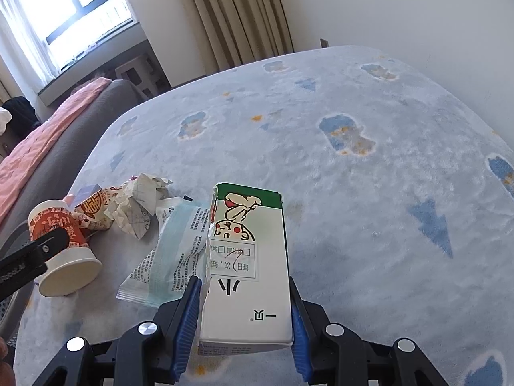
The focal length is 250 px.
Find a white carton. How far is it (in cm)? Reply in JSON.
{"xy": [246, 315], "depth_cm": 9.3}
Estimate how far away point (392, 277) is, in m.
0.143
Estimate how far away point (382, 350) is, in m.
0.067
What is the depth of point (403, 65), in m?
0.328
